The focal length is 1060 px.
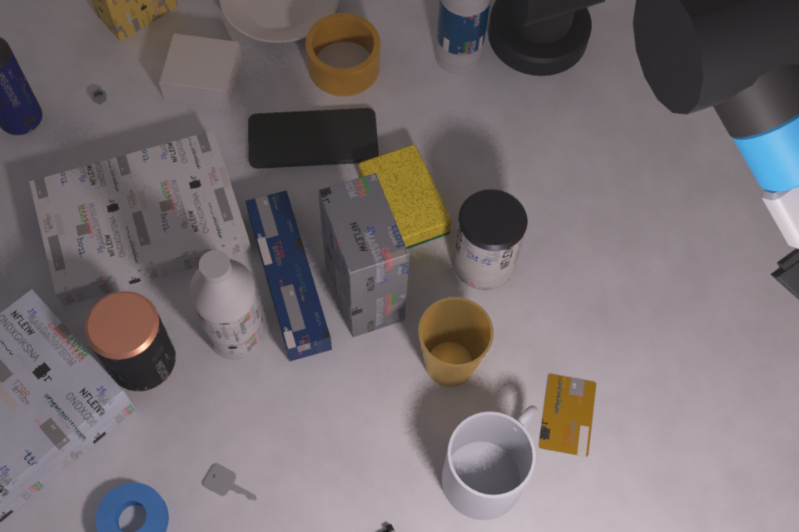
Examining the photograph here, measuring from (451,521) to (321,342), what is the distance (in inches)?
9.19

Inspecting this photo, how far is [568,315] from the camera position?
47.09 inches

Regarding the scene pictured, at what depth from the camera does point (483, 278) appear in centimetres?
117.6

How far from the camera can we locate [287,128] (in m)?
1.284

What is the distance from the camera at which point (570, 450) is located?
1.129 m

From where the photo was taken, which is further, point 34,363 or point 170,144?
point 170,144

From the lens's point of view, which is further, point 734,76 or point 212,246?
point 212,246

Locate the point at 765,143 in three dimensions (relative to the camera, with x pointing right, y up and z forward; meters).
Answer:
(0.268, 0.090, 0.775)

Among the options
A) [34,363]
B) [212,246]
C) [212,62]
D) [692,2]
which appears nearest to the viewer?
[692,2]

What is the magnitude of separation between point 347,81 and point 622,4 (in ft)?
1.274

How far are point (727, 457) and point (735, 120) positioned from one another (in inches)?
18.98

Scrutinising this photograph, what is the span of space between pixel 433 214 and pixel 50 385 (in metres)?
0.454

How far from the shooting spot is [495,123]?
130.3cm

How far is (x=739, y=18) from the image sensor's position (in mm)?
725

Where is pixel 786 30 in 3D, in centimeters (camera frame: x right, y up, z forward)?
(26.8, 16.4, 73.3)

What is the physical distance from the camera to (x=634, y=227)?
1.246 m

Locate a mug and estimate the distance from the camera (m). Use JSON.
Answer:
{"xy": [488, 463], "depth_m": 1.118}

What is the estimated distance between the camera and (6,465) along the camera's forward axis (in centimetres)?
104.6

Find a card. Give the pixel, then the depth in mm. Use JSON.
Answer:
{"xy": [568, 415], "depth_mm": 1145}
